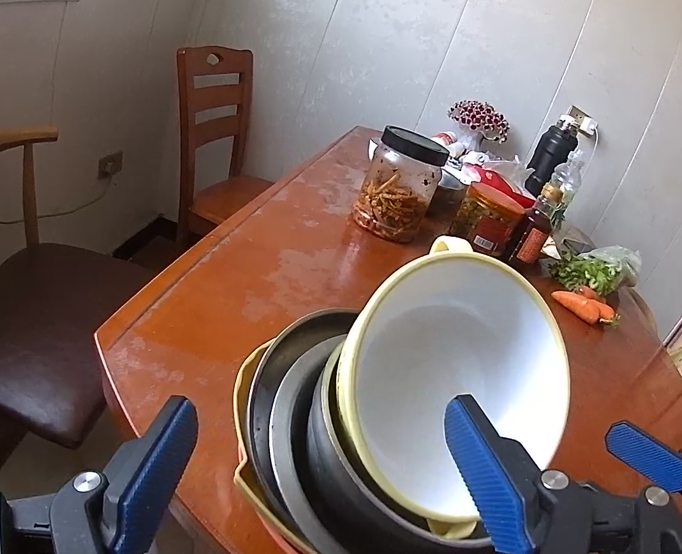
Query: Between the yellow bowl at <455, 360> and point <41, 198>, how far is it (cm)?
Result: 107.8
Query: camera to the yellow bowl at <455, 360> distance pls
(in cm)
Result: 18.7
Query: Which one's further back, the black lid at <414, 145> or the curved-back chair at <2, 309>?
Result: curved-back chair
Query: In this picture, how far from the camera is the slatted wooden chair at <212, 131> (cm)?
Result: 114.7
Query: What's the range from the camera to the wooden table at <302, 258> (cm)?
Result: 41.6
